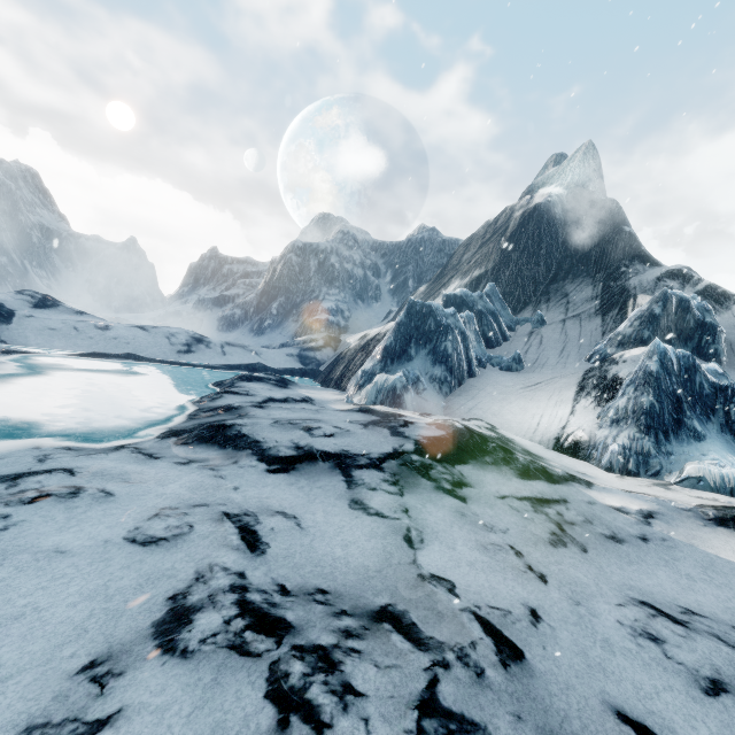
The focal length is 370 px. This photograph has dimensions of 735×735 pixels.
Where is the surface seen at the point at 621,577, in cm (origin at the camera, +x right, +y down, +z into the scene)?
(449, 370, 649)

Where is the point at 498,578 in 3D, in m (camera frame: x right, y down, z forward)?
(1.98, 3.18, 5.55)

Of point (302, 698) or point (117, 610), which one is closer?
point (302, 698)

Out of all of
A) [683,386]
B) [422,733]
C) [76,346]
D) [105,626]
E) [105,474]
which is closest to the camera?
[422,733]

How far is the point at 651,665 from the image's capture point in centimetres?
438

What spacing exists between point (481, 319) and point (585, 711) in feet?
97.4

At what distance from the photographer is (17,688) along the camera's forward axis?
2867mm

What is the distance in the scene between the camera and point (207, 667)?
310 centimetres

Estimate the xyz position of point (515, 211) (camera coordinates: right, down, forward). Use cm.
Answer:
(1803, -1901, 4491)

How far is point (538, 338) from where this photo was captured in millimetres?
30500

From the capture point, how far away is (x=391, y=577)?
5.12 meters

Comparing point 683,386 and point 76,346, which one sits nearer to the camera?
point 683,386

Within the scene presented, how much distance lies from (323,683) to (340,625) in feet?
2.85

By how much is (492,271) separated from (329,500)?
36.3 metres

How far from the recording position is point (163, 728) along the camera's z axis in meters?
2.60

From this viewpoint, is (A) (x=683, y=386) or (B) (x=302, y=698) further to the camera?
(A) (x=683, y=386)

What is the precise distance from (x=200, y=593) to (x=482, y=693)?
3042mm

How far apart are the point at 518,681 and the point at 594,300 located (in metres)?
36.0

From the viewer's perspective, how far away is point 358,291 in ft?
222

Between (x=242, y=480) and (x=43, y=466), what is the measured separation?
383cm

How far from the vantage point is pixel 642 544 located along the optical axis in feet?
25.7

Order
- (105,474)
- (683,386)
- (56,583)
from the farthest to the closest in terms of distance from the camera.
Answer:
(683,386)
(105,474)
(56,583)

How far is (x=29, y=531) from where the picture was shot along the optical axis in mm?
4867
